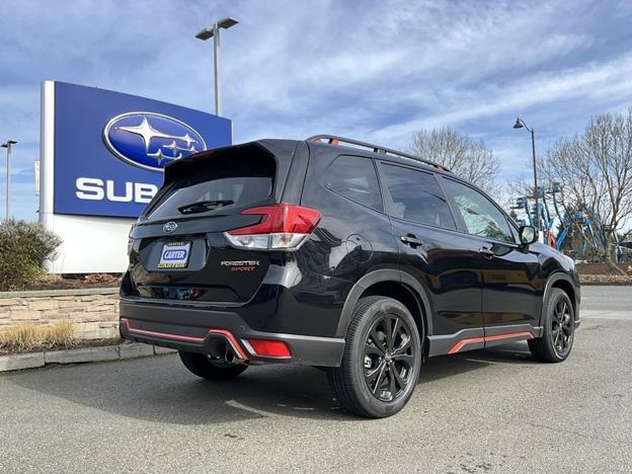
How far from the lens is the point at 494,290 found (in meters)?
4.94

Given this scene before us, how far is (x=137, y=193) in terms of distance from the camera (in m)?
11.2

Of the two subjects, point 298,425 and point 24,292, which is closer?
point 298,425

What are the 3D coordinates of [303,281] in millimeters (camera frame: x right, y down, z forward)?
(-77, 269, 3375)

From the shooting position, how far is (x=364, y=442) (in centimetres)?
340

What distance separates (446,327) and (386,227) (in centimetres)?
101

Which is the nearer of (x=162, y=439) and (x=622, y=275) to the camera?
(x=162, y=439)

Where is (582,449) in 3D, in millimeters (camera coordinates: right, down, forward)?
(1628, 1294, 3369)

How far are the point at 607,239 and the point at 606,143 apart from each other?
5315 millimetres

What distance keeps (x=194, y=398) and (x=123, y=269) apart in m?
7.18

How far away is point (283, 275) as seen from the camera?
3.32 metres

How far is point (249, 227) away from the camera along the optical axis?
3.44 metres

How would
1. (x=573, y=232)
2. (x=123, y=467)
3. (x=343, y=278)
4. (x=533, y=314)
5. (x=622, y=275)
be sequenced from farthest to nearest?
(x=573, y=232)
(x=622, y=275)
(x=533, y=314)
(x=343, y=278)
(x=123, y=467)

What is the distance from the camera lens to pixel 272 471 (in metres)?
2.96

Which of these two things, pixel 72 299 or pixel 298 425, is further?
pixel 72 299

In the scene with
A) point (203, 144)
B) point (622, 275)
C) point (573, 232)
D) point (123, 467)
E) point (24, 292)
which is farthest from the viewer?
point (573, 232)

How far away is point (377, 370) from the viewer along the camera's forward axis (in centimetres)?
380

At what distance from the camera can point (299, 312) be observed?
3.36 metres

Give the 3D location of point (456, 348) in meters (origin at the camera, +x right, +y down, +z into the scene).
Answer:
(1.13, 0.90, 4.45)

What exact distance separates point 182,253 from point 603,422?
3.17 m

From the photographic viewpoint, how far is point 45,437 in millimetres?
3560

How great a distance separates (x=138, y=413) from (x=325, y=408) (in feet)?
4.53

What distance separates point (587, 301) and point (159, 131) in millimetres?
12264
